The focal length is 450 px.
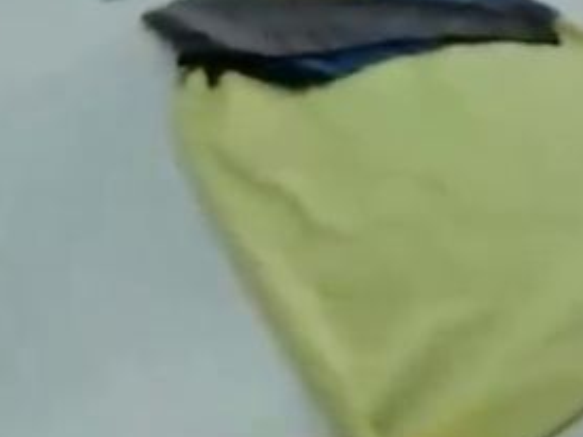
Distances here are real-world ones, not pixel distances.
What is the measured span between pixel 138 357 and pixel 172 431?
2.9 cm

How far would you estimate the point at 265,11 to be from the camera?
31.5cm

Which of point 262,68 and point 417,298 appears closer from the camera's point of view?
point 417,298

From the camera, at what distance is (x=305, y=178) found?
188 mm

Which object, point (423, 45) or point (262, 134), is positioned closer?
point (262, 134)

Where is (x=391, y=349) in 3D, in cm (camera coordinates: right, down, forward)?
(3.1, 4.1, 13.3)

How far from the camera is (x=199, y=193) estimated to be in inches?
7.37

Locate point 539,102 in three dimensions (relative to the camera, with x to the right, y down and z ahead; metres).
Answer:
(0.143, -0.074, 0.231)

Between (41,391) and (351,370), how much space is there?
0.354 ft

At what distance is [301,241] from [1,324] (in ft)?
0.415

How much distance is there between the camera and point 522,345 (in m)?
0.131

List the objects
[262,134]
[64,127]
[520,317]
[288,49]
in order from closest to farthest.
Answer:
[520,317] → [262,134] → [64,127] → [288,49]

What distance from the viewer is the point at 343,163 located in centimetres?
19.3

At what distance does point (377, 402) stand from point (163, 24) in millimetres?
308

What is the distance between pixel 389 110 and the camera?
221 mm

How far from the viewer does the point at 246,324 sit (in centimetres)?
14.4

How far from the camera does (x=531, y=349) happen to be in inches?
5.10
